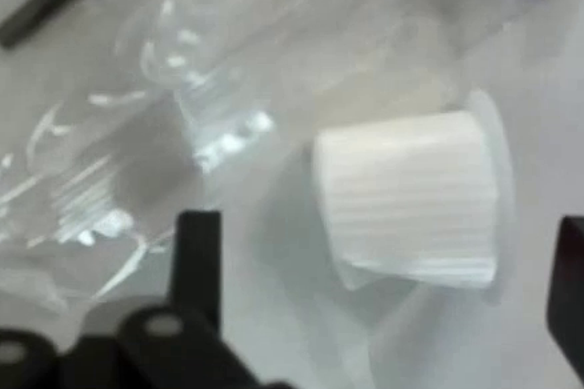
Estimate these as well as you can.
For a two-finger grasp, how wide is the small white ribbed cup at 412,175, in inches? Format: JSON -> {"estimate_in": 1.1}
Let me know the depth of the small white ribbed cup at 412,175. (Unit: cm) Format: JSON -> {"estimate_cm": 14.9}
